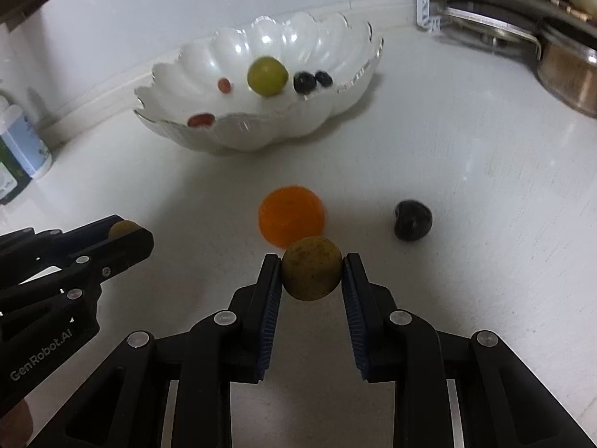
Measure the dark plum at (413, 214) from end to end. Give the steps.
Real size ≈ 2.9 cm
Edge pixels: (413, 199), (413, 242)
Size in pixels = 242 - 199 = 43 px
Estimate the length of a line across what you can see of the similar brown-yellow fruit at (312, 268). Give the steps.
Real size ≈ 2.7 cm
Edge pixels: (311, 236), (314, 301)
Size in pixels = √((314 - 311)² + (301 - 236)²) = 65 px
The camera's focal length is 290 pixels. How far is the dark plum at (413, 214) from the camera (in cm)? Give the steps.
Distance = focal length · real size / size in pixels = 290 · 2.9 / 43 = 19.6 cm
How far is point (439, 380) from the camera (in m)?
0.049
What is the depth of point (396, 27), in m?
0.493
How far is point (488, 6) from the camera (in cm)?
43.0
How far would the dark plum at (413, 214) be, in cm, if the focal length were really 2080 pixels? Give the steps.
Distance = focal length · real size / size in pixels = 2080 · 2.9 / 43 = 140.3 cm
